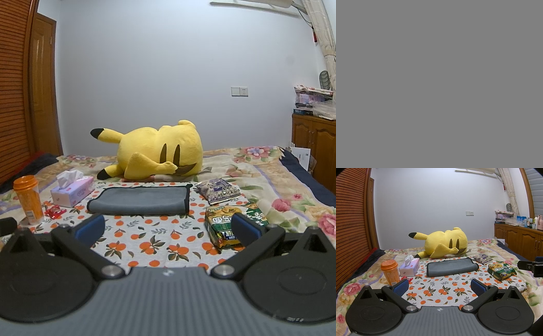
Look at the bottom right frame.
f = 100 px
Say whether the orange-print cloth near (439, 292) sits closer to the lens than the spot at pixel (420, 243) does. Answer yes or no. yes
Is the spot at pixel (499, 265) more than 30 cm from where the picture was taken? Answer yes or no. yes
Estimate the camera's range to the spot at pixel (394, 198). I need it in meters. around 1.487 m
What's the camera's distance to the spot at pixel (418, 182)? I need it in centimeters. around 142.9 cm
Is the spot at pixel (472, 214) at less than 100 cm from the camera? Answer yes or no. no
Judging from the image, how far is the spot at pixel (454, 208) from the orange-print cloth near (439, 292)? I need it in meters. around 1.715 m
